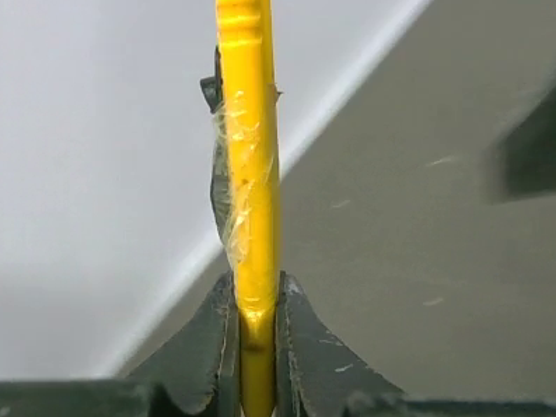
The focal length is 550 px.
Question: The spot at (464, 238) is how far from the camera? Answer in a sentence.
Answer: I'd say 59.2 centimetres.

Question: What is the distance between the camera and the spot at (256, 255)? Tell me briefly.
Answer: Approximately 10.8 centimetres.

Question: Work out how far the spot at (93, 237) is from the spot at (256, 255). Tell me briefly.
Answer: Looks like 62.8 centimetres.

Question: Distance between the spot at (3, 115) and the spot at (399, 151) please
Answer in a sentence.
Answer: They're about 46.8 centimetres apart.

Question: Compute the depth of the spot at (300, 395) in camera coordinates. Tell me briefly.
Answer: 7.2 centimetres or so.

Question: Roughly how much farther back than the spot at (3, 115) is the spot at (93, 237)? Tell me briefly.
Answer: Estimated 11.4 centimetres.

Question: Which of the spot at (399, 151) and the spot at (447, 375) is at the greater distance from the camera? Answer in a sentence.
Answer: The spot at (399, 151) is farther.

